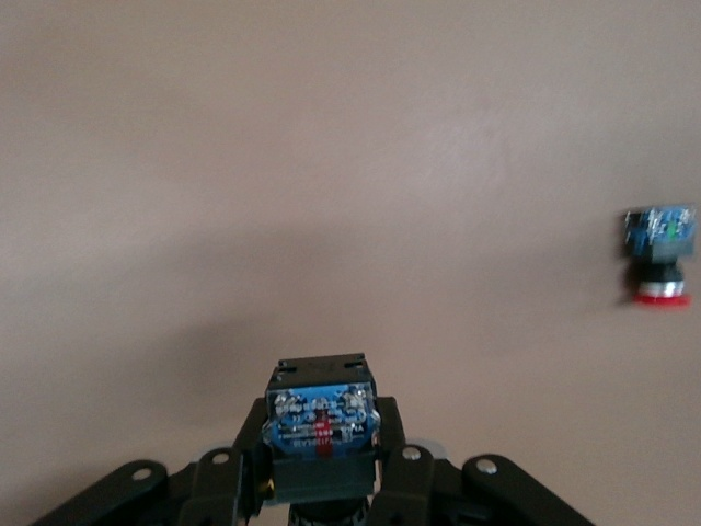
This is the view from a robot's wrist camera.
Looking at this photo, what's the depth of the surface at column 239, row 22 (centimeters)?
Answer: 31.1 centimeters
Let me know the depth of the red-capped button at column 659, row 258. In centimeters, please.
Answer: 31.5 centimeters
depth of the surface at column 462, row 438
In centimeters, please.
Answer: 36.1 centimeters
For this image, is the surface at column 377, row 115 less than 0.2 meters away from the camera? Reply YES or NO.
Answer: NO
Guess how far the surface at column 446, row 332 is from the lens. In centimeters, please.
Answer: 34.8 centimeters
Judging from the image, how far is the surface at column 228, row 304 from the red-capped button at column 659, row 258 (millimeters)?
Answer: 333 millimeters
